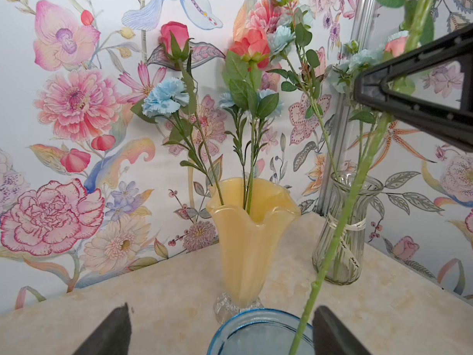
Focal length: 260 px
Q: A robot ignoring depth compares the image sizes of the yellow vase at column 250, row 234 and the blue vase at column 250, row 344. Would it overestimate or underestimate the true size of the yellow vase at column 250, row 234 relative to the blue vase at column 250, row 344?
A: underestimate
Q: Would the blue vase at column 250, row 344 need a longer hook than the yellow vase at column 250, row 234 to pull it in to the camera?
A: no
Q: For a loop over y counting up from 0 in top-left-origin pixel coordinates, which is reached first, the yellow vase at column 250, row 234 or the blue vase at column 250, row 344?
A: the yellow vase
